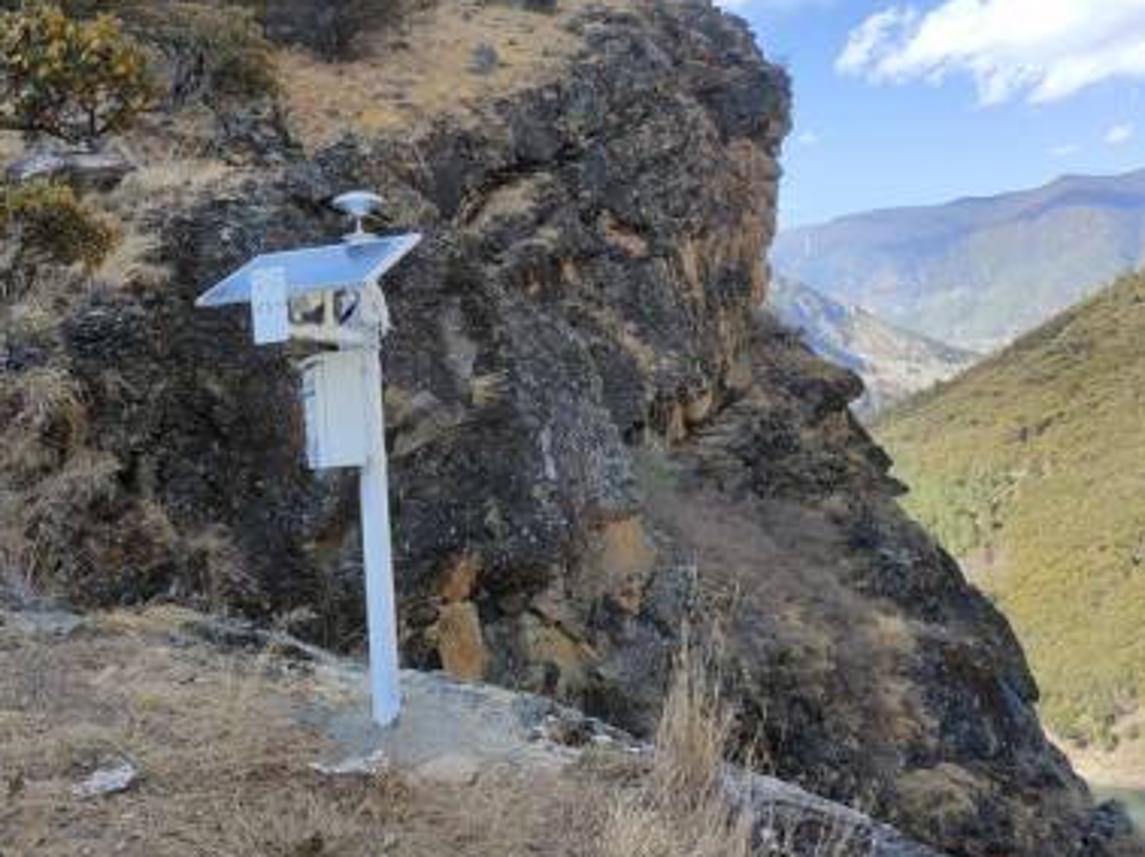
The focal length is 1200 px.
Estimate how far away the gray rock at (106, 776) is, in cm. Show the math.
Edge pixels: (72, 790), (138, 770)
Physical size ≈ 18.8 cm
Size in pixels = √((138 - 72)² + (790 - 770)²) = 69 px
Depth = focal length · physical size / size in pixels = 1200 · 18.8 / 69 = 327.0 cm
